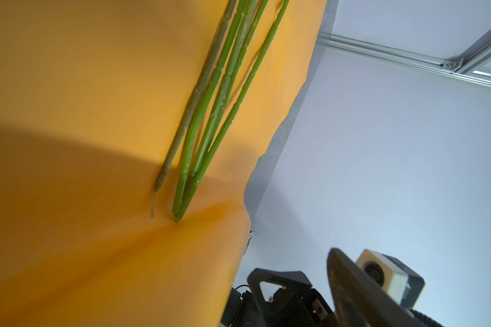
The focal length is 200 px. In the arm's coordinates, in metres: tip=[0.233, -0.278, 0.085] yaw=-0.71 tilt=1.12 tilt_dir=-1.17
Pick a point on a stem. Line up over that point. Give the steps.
Stem: at (193, 184)
Spot straight below the gripper: (132, 197)
Gap right in the picture ≈ 0.038 m
Gap up in the picture ≈ -0.036 m, after correcting for the viewing angle (in raw pixels, the point is above the landing spot)
Picture right, in the arm's axes = (cos(yaw), sin(yaw)) = (cos(-0.71), sin(-0.71)) = (0.758, -0.652)
Picture up, in the arm's axes = (-sin(yaw), cos(yaw)) = (0.652, 0.758)
Move = gap right * picture right + gap up * picture up = 0.038 * (0.758, -0.652) + (-0.036) * (0.652, 0.758) = (0.005, -0.052) m
Goal = tip + move = (0.233, -0.278) + (0.005, -0.052) = (0.238, -0.330) m
Length of the move = sqrt(0.005^2 + (-0.052)^2) = 0.052 m
Lined up already (within 0.02 m)? 0.052 >= 0.02, so no
